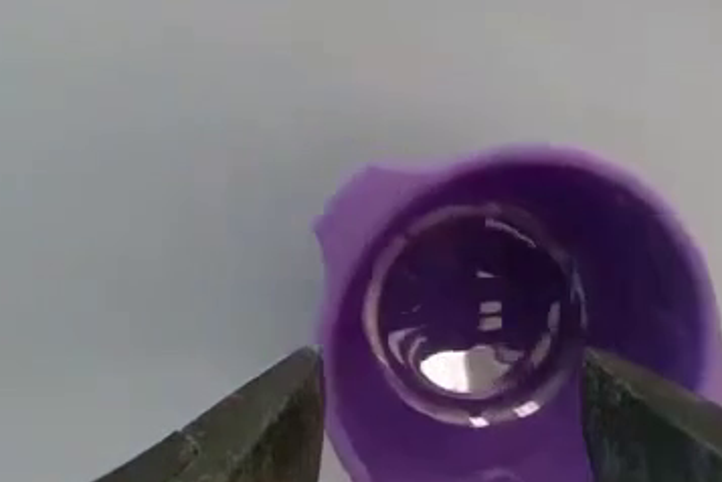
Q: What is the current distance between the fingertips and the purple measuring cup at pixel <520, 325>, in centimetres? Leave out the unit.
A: 5.2
